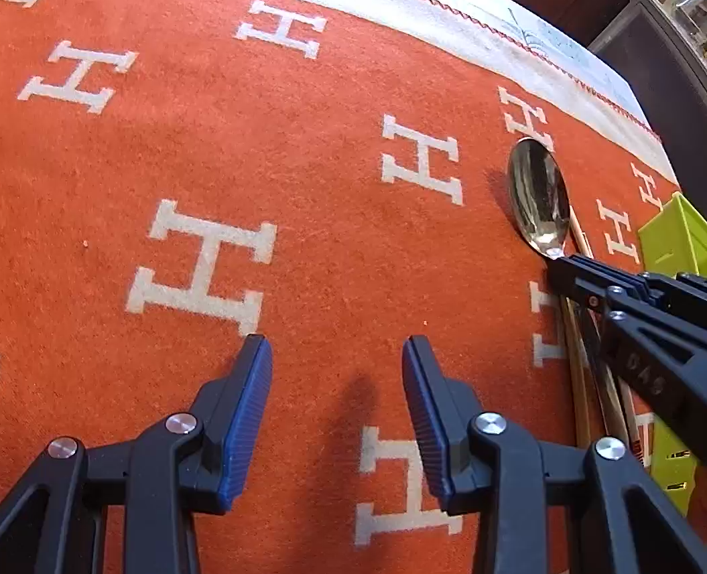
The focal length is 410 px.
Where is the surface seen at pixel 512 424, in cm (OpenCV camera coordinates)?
(3.4, 3.1, 8.1)

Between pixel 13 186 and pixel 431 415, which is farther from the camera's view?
pixel 13 186

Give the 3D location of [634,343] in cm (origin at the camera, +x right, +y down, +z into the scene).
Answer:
(9.7, 2.3, 11.7)

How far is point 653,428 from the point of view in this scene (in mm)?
210

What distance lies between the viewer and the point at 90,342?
0.380ft

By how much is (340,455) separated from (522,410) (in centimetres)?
8.9

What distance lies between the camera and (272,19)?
196 mm

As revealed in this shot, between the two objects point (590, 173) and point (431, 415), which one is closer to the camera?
point (431, 415)

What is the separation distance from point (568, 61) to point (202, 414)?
1.529 feet

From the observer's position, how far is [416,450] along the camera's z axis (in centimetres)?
14.8

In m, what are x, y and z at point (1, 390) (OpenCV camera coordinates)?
(-0.115, 0.040, 0.096)

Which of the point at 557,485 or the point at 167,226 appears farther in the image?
the point at 167,226

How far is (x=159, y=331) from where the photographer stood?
12.7 cm

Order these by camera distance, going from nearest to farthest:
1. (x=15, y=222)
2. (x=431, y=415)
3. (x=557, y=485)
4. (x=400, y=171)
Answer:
(x=557, y=485), (x=431, y=415), (x=15, y=222), (x=400, y=171)

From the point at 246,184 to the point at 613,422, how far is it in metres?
0.22

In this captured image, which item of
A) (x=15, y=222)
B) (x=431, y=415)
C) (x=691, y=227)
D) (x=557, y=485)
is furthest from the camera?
(x=691, y=227)

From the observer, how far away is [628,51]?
27.75 inches

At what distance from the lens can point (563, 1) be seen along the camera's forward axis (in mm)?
734

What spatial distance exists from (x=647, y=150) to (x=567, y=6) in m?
0.70

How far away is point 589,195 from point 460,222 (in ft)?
0.46

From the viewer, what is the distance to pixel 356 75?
20.4 centimetres

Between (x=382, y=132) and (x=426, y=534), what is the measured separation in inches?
7.26

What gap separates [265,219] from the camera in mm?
156
